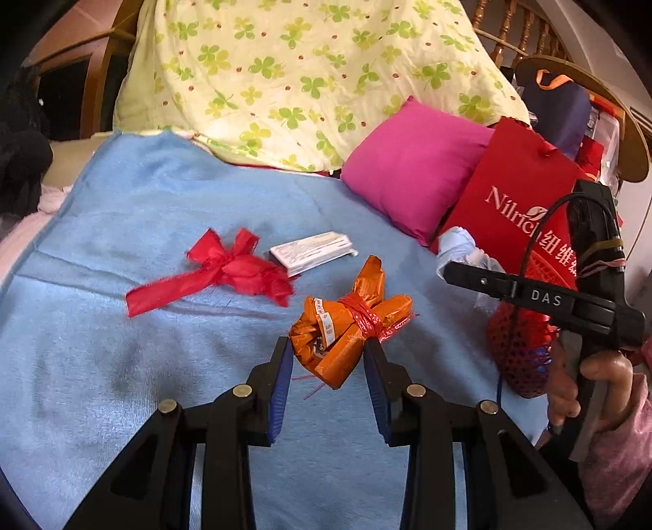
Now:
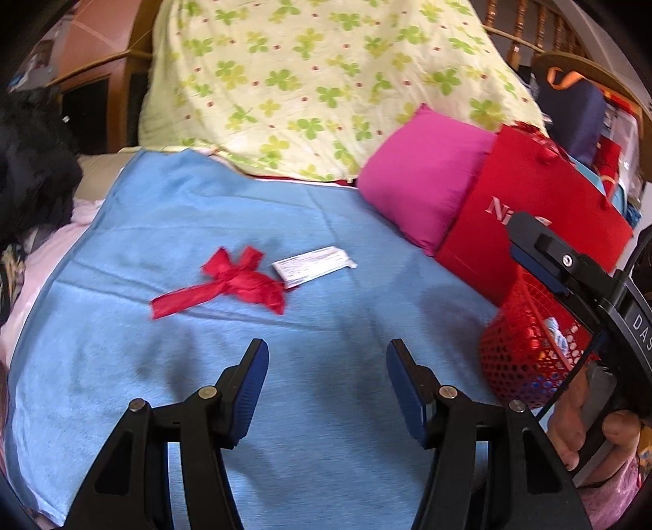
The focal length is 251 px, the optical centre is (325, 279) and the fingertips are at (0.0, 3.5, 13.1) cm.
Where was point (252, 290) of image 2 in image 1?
[252, 278]
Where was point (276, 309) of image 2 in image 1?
[280, 300]
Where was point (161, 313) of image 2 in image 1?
[138, 309]
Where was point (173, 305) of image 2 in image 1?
[153, 299]
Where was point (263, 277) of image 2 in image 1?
[263, 263]
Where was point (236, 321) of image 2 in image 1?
[233, 317]
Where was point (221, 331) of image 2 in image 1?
[215, 329]
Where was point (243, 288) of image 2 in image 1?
[240, 275]
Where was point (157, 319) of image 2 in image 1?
[133, 316]
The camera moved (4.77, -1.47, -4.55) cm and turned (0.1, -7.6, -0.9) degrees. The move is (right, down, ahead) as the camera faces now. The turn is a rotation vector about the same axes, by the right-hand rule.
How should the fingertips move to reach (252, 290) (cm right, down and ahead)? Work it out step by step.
Same point in image 1: (252, 278)
Lens distortion: small
With the camera's turn undone = (252, 278) rotated by (-0.1, 7.6, 0.9) degrees = (287, 278)
Shift in x = 287 − 252 = 35 px
Pixels from centre = 287 − 325 = -38 px
Depth = (focal length × move right − pixels from centre × move ahead) ÷ shift = (251 × 4.77 − (-38) × (-4.55)) ÷ 35 = (1197.27 − 172.9) ÷ 35 = 1024.37 ÷ 35 = 29.3 cm
Right of the camera ≈ -8.7 cm
Down from the camera ≈ 1.4 cm
Offset = (right, down, depth) − fingertips = (-8.7, 1.4, 29.3) − (0.0, 3.5, 13.1) = (-8.7, -2.1, 16.2) cm
Between the fingers? no
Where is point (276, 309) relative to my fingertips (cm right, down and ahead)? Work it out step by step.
Same point in image 1: (280, 300)
Lens distortion: small
With the camera's turn undone = (280, 300) rotated by (-0.1, 7.6, 0.9) degrees = (313, 300)
Shift in x = 313 − 276 = 37 px
Pixels from centre = 313 − 325 = -12 px
Depth = (focal length × move right − pixels from centre × move ahead) ÷ shift = (251 × 4.77 − (-12) × (-4.55)) ÷ 37 = (1197.27 − 54.6) ÷ 37 = 1142.67 ÷ 37 = 30.9 cm
Right of the camera ≈ -6.2 cm
Down from the camera ≈ 3.8 cm
Offset = (right, down, depth) − fingertips = (-6.2, 3.8, 30.9) − (0.0, 3.5, 13.1) = (-6.2, 0.3, 17.8) cm
Between the fingers? no
